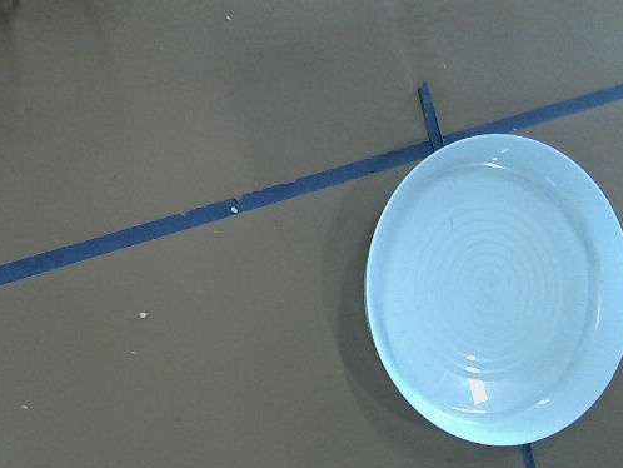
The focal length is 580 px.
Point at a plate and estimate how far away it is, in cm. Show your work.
Location: (499, 269)
Edges: (499, 135), (499, 444)
Span in pixels = 444 - 135 = 309 px
Actual span ≈ 17.5 cm
Depth = focal length · actual span / span in pixels = 580 · 17.5 / 309 = 32.8 cm
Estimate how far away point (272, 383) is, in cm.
30.3
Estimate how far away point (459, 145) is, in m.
0.32
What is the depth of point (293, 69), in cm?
30.9
